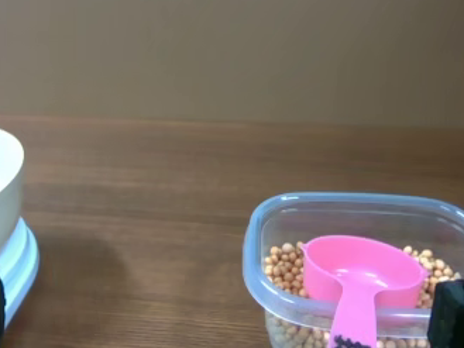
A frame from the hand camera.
Query: Looking at this frame, should the TCP go left to align with the scoop?
Result: Nope
Query: how far till the fingertips are even with the scoop
Report lengths in cm. Round it. Leave out the unit.
Result: 18
